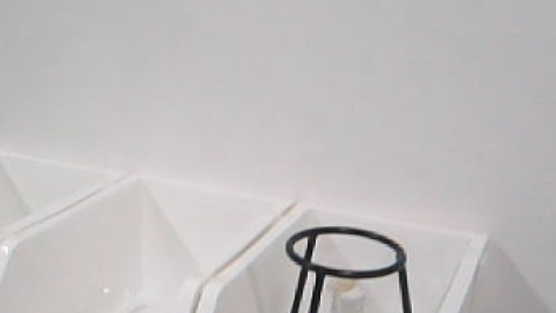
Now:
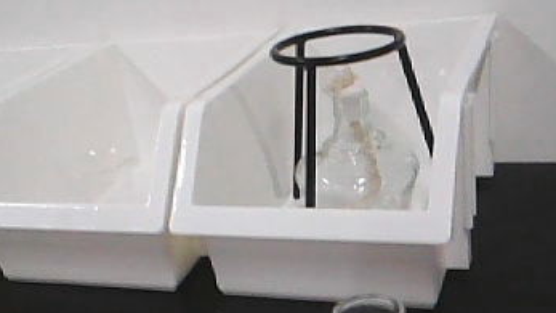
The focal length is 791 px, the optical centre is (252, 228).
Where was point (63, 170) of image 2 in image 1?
[74, 299]
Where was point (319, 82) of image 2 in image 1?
[325, 284]
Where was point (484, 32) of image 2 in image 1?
[475, 257]
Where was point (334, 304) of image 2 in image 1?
out of view
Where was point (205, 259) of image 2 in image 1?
out of view
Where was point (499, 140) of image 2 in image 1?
out of view
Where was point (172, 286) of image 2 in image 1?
out of view
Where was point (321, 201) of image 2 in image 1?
out of view
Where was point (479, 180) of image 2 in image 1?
out of view
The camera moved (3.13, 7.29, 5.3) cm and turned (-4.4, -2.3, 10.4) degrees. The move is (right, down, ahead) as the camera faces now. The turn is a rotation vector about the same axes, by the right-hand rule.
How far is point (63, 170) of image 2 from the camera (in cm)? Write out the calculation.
Same point in image 1: (74, 299)
Lens distortion: small
With the camera's turn undone = (74, 299) rotated by (4.4, 2.3, -10.4) degrees = (118, 266)
Shift in y = 266 − 170 = 96 px
Pixels from centre = 266 − 228 = 38 px
Depth = (focal length × move down − pixels from centre × move ahead) / shift = (791 × 7.29 − 38 × 5.3) / 96 = (5766.39 − 201.4) / 96 = 5564.99 / 96 = 58.0 cm
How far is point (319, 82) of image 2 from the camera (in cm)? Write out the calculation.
Same point in image 1: (325, 284)
Lens distortion: small
With the camera's turn undone = (325, 284) rotated by (4.4, 2.3, -10.4) degrees = (360, 207)
Shift in y = 207 − 82 = 125 px
Pixels from centre = 207 − 228 = -21 px
Depth = (focal length × move down − pixels from centre × move ahead) / shift = (791 × 7.29 − (-21) × 5.3) / 125 = (5766.39 − (-111.3)) / 125 = 5877.69 / 125 = 47.0 cm
